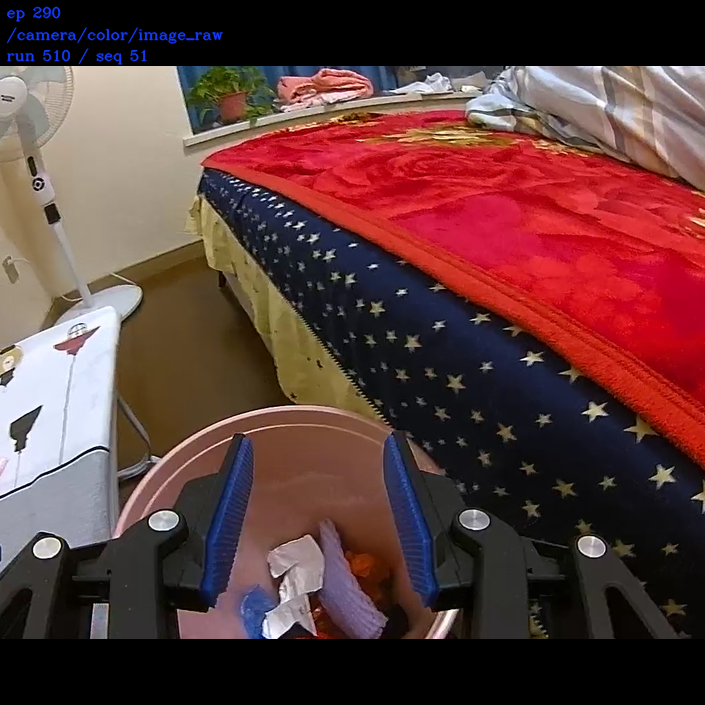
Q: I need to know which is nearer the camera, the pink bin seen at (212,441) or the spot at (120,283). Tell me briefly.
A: I'd say the pink bin seen at (212,441).
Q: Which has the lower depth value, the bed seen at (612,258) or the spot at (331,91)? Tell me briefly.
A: Should be the bed seen at (612,258).
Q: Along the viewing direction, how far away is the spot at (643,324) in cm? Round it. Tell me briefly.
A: Roughly 15 cm.
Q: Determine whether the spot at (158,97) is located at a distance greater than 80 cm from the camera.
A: yes
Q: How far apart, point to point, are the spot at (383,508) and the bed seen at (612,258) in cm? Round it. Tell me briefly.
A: Around 28 cm.
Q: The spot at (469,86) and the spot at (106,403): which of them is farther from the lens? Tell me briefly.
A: The spot at (469,86).
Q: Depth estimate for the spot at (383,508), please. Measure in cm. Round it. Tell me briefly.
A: Somewhere near 36 cm.
